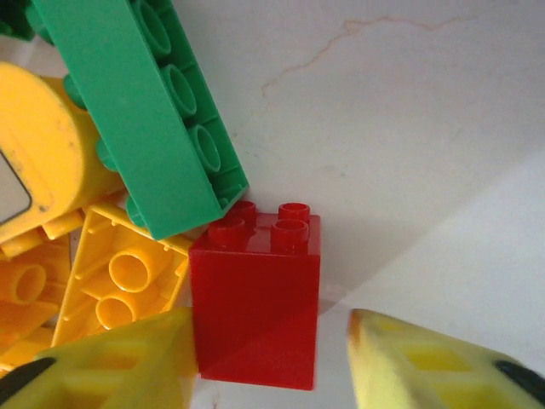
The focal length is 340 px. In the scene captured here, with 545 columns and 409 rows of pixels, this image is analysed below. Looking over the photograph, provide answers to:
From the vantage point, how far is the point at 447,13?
0.281ft

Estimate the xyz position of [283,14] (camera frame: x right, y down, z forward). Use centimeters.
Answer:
(0.3, -5.2, 9.1)

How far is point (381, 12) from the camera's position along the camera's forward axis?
0.288 ft

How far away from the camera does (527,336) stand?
4.19 inches

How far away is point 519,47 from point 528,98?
1.3 centimetres

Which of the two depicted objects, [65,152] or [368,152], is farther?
[368,152]

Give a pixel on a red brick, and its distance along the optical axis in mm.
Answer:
[255,290], 82 mm

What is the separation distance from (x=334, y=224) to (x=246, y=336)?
4.3cm

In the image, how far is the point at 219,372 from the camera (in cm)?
9.0

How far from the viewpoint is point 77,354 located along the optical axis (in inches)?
2.60

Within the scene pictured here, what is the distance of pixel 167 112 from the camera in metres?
0.071

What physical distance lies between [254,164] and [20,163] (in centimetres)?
6.0

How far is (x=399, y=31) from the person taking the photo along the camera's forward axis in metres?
0.088

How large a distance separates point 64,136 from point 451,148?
10.0cm

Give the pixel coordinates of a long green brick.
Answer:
[145, 111]

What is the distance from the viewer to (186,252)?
89 millimetres

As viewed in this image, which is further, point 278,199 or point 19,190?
point 278,199

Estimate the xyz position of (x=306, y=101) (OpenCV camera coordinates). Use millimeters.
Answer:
(10, -30, 96)
